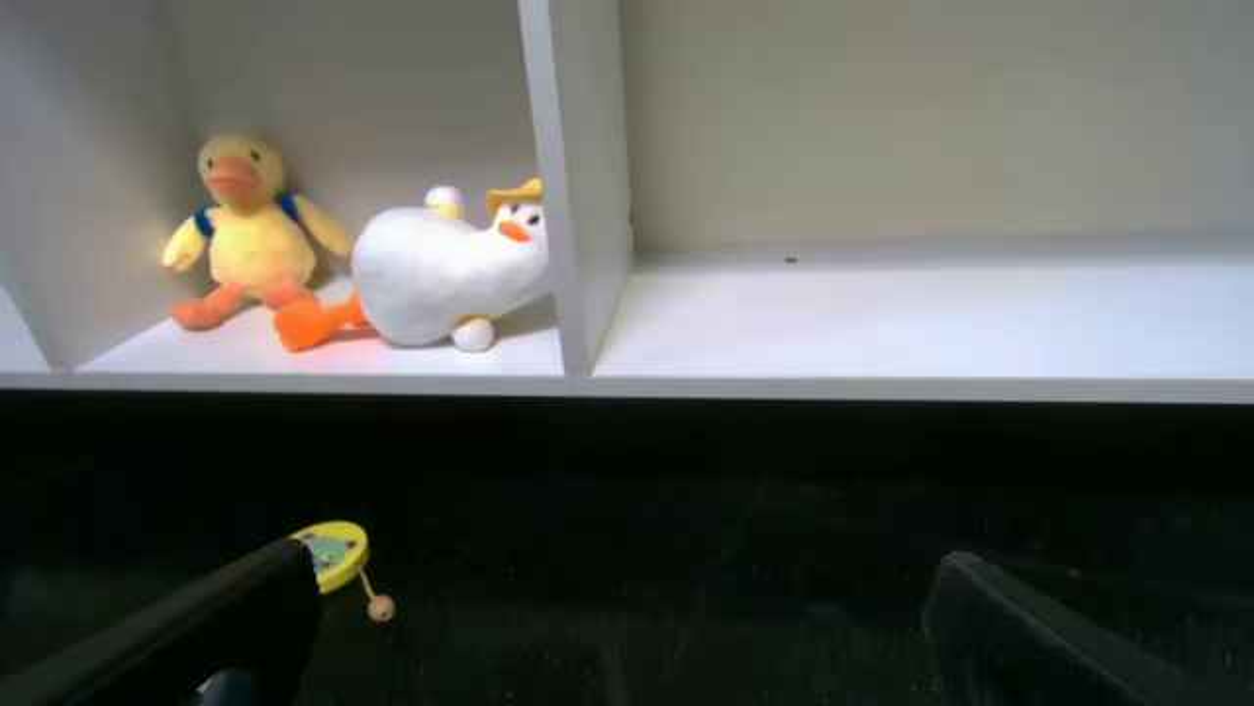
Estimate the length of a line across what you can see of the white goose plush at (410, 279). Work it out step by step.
Physical span: about 7.6 cm
Edges: (404, 208), (416, 346)
Span in pixels = sqrt((416 - 404)^2 + (346 - 208)^2) = 139 px
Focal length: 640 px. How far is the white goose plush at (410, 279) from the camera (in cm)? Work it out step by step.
Depth = focal length * physical span / span in pixels = 640 * 7.6 / 139 = 35.0 cm
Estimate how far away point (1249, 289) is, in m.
0.348
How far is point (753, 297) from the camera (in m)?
0.388
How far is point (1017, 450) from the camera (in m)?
0.374
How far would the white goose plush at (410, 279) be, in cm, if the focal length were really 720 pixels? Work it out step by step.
Depth = focal length * physical span / span in pixels = 720 * 7.6 / 139 = 39.4 cm
